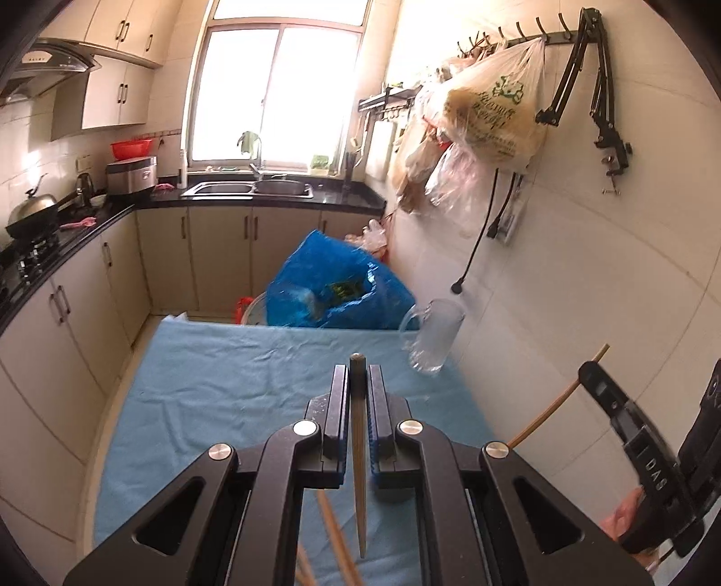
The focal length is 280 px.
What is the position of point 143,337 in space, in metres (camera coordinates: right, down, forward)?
(-1.328, 0.225, 1.329)

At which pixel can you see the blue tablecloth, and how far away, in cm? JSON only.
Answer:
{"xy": [235, 388], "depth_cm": 45.9}

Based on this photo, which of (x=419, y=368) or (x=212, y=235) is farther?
(x=212, y=235)

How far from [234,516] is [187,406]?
452 millimetres

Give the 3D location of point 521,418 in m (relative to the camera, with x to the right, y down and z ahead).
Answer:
(0.378, 0.269, 0.518)

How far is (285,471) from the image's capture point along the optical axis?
2.39 inches

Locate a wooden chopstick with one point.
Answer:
(359,469)

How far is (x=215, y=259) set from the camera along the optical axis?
1.42 meters

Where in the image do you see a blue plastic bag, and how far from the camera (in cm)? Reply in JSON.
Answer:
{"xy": [334, 289], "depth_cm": 92.4}

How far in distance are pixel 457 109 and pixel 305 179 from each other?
4.932 feet

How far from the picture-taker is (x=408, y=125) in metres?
1.05

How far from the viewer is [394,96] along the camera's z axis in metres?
1.06

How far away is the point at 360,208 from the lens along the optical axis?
143.3cm

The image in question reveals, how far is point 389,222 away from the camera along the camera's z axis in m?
1.38

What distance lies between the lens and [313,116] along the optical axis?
1616 mm

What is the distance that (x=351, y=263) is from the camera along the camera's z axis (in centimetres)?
88.8

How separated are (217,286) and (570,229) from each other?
5.480 ft

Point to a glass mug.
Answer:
(435, 336)

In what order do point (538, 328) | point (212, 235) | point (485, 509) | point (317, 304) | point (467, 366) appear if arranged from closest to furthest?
point (485, 509) → point (538, 328) → point (467, 366) → point (317, 304) → point (212, 235)

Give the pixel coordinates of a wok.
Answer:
[32,217]

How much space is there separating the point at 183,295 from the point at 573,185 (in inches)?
74.43

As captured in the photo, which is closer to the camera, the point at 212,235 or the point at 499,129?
the point at 499,129
